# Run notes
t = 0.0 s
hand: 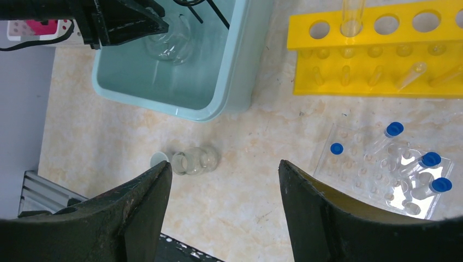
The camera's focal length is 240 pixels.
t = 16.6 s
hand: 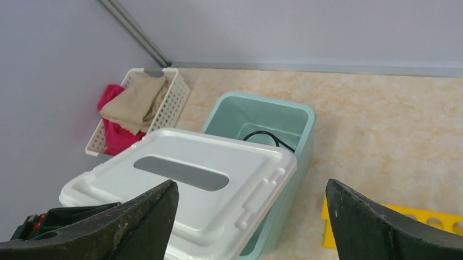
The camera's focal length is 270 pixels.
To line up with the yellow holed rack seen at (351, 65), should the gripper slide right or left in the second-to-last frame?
Right.
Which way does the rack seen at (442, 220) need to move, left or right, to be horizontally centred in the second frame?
Left.
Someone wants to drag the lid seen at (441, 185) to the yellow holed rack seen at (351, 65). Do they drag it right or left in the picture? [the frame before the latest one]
Left.
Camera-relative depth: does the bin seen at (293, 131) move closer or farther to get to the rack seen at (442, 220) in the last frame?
Closer.
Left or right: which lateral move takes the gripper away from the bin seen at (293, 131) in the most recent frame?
Left.
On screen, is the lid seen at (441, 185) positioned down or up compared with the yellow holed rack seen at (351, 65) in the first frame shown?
Down.
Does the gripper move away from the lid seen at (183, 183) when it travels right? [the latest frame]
Yes.
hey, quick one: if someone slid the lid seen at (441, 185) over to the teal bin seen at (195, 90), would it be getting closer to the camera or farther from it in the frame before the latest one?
Farther.
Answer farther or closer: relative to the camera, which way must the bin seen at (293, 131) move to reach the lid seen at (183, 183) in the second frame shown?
Closer.
